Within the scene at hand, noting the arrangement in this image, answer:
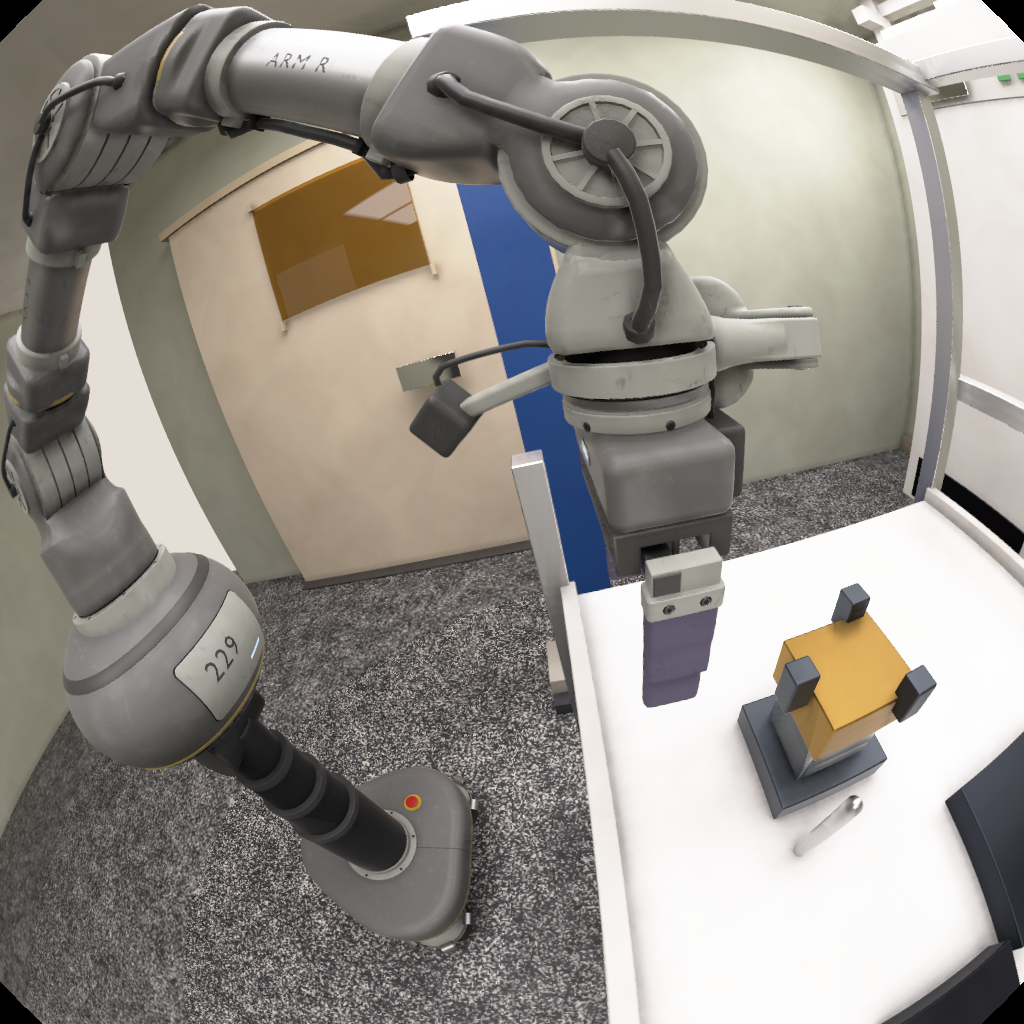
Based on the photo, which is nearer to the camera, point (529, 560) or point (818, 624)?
point (818, 624)

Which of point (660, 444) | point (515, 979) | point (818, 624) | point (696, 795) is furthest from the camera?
point (515, 979)

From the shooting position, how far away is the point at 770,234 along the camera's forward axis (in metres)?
1.49

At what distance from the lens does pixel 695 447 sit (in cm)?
13.2

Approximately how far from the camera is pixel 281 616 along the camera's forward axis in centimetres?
212.6

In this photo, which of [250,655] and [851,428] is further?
[851,428]

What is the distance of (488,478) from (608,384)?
1.92m

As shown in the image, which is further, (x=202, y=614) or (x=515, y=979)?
(x=515, y=979)

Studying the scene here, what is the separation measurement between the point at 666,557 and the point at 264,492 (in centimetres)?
241.0

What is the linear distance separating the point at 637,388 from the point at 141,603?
0.50m

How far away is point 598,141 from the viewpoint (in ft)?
0.27

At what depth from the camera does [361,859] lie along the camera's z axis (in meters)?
0.62

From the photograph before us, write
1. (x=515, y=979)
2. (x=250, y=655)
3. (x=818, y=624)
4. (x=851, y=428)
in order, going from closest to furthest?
1. (x=818, y=624)
2. (x=250, y=655)
3. (x=515, y=979)
4. (x=851, y=428)

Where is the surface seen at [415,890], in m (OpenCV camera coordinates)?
(-0.213, 0.835, 0.639)

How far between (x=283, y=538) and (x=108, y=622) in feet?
7.03

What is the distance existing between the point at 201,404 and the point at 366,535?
1291 mm

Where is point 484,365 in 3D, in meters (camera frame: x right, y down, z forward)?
(-0.121, -0.647, 1.770)

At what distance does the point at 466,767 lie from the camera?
3.841ft

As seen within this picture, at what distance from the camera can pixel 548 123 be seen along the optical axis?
0.08m

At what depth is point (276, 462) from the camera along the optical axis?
6.505ft

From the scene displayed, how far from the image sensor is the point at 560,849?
87.3 cm

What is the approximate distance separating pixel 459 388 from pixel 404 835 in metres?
1.00

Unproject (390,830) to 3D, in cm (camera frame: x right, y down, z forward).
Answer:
(-26.4, 69.1, 69.8)
